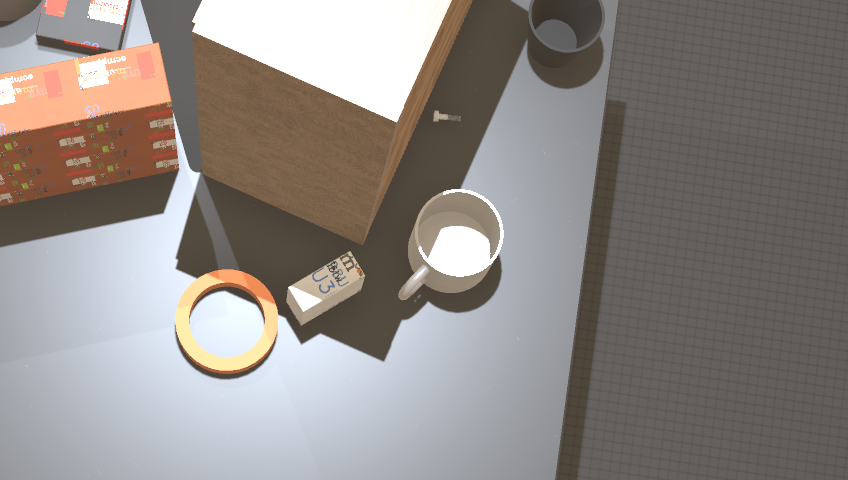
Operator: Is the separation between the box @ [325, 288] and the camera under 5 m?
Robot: yes
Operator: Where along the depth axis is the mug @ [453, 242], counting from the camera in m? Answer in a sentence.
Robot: The camera is 2.38 m from the mug @ [453, 242].
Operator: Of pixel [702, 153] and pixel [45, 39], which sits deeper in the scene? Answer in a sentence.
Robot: I think pixel [702, 153].
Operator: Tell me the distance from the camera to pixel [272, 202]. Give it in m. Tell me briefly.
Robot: Close to 2.37 m.
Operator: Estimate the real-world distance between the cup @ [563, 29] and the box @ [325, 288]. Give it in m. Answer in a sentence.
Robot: I'd say 0.39 m.
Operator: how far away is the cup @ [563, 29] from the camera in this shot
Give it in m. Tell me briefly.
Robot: 2.44 m.
